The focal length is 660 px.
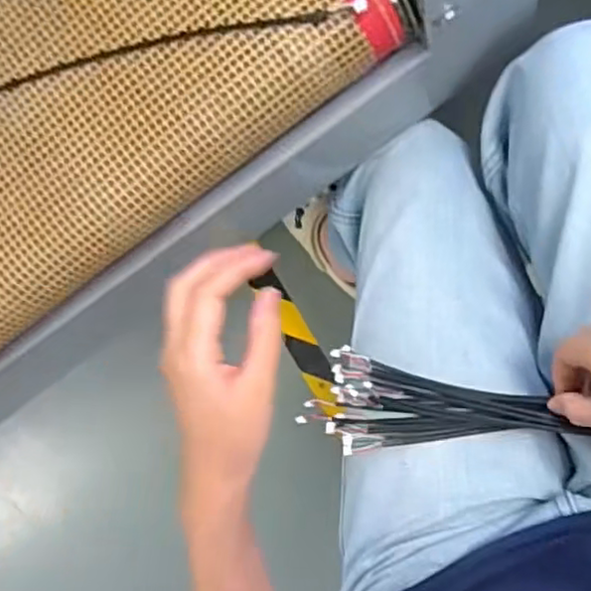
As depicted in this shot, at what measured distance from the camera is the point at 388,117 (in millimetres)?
554

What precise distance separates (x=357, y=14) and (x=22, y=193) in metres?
0.224

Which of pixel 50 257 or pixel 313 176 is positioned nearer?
pixel 50 257

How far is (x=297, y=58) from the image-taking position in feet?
1.268

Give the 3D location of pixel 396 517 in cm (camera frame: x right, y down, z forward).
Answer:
(6.9, 14.8, 42.6)

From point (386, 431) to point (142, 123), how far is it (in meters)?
0.244

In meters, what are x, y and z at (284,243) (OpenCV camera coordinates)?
(-0.010, -0.073, 0.982)

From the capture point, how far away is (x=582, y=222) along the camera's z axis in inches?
15.83

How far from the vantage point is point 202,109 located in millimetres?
398

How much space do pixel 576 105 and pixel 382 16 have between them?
0.436 feet

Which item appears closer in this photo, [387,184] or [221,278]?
[221,278]

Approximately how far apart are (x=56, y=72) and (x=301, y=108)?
0.144 m

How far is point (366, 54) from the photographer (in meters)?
0.391

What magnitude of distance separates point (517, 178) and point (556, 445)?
19.2 cm

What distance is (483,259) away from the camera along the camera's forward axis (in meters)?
0.483

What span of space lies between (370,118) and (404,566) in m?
0.353

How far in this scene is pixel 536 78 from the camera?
1.399ft

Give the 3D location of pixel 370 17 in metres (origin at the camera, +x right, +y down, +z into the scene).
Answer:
(0.044, -0.153, 0.376)

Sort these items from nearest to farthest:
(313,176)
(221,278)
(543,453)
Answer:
(221,278) → (543,453) → (313,176)

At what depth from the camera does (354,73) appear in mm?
399

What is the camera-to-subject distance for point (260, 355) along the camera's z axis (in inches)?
13.91

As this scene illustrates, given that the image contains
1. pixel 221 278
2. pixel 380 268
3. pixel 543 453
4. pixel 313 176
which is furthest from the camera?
pixel 313 176
